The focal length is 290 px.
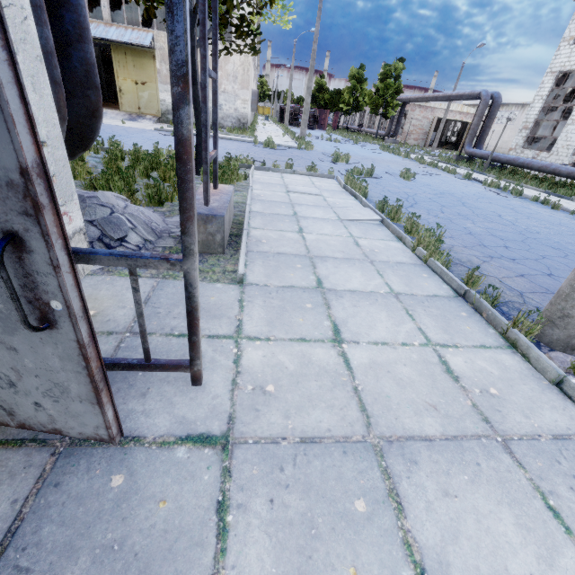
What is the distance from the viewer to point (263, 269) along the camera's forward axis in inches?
156

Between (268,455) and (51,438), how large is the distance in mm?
1336

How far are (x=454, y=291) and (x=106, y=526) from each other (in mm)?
4411

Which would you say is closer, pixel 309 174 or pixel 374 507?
pixel 374 507

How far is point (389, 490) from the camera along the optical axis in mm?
1756

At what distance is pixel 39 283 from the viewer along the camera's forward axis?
3.72ft

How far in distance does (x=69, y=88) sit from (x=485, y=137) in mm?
28951

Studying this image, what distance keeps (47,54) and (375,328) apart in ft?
15.2

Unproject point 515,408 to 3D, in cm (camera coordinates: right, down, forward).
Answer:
(193, 102, 244)

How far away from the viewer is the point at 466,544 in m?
1.57

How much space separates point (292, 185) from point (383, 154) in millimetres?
17300

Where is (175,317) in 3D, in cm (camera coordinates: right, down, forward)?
(-112, 30, 288)

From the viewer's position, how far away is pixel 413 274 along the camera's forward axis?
4.45 meters

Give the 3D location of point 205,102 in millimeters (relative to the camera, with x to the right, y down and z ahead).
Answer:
(-991, -2225, 3465)

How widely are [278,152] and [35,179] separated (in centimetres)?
1621

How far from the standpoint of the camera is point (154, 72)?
2016 cm

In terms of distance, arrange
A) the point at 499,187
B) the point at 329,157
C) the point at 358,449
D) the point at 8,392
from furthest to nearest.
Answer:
1. the point at 329,157
2. the point at 499,187
3. the point at 358,449
4. the point at 8,392

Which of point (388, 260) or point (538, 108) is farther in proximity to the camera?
point (538, 108)

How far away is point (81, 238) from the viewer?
10.5 feet

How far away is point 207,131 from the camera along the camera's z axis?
3658mm

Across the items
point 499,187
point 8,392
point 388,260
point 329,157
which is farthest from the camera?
point 329,157

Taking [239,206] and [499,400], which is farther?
[239,206]

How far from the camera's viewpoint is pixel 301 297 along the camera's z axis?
3482mm
